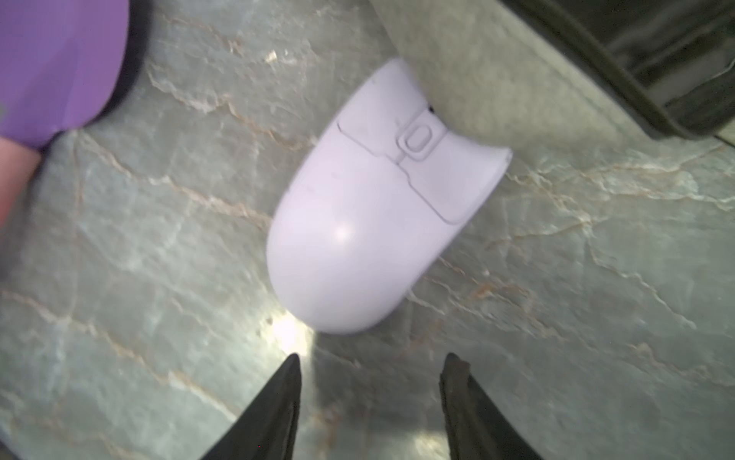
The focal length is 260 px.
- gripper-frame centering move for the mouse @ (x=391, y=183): 8 millimetres right; 62 millimetres up
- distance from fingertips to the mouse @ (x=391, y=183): 66 millimetres
